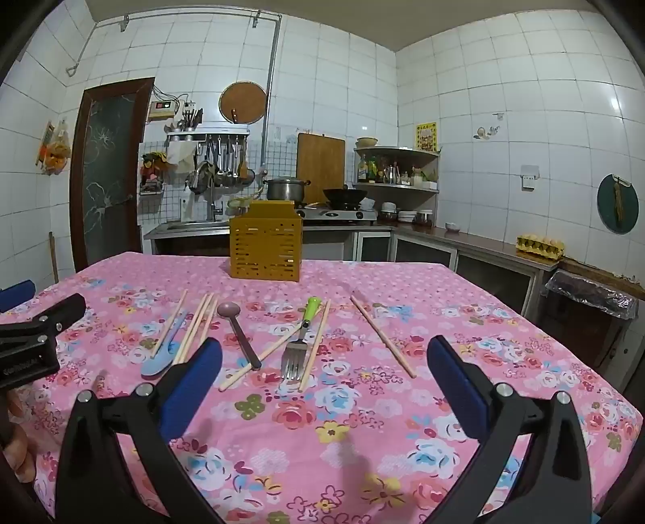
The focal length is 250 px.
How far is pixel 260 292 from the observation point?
43.7cm

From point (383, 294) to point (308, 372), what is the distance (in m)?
0.265

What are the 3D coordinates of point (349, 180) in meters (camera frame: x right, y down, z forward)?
(0.228, -0.735, 2.085)

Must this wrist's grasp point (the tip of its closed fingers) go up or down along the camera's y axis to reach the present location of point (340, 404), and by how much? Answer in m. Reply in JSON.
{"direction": "down", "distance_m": 0.087}

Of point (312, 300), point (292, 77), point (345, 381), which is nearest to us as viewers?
point (345, 381)

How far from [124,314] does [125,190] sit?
5.208 feet

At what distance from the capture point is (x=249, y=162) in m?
1.650

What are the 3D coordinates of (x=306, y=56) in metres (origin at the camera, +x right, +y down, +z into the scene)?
(-0.147, -1.803, 1.582)

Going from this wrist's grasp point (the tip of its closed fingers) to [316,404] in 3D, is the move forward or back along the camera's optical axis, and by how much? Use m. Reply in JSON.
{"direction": "forward", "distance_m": 0.065}

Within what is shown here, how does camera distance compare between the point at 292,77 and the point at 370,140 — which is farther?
the point at 370,140

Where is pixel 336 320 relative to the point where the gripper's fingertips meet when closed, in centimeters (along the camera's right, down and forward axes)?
(1.8, 4.4, 22.6)

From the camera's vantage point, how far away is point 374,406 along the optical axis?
0.627ft

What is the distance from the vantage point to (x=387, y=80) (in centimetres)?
199.2

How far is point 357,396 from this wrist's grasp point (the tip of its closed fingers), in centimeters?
11.8

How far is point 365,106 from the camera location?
6.461 ft

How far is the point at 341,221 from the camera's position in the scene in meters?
1.559

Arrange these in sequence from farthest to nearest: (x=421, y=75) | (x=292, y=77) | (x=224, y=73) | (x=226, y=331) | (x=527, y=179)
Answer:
(x=421, y=75) → (x=292, y=77) → (x=224, y=73) → (x=527, y=179) → (x=226, y=331)

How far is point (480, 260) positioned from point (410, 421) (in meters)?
1.182

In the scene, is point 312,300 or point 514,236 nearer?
point 312,300

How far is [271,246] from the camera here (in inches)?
19.77

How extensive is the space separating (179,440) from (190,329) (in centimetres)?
18.0

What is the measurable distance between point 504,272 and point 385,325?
41.42 inches

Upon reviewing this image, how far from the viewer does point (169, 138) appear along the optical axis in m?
1.272

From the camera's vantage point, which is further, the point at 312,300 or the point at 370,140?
the point at 370,140

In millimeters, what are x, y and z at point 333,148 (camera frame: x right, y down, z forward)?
(83, -973, 1914)

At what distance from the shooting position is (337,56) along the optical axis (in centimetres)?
169.7

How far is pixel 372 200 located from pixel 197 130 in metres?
1.504
